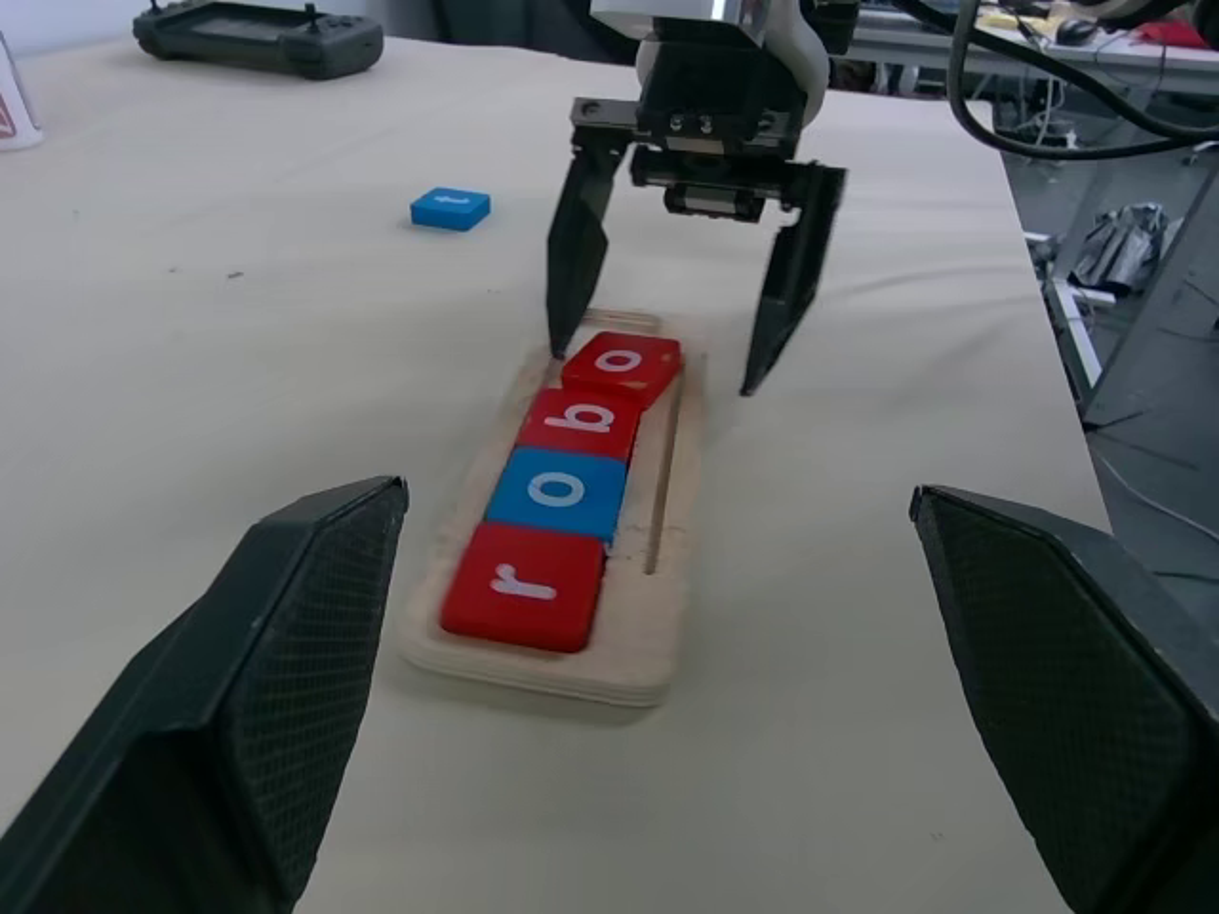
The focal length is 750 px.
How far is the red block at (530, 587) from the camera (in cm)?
17.8
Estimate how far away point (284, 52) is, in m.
0.578
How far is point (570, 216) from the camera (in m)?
0.261
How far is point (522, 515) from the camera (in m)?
0.195
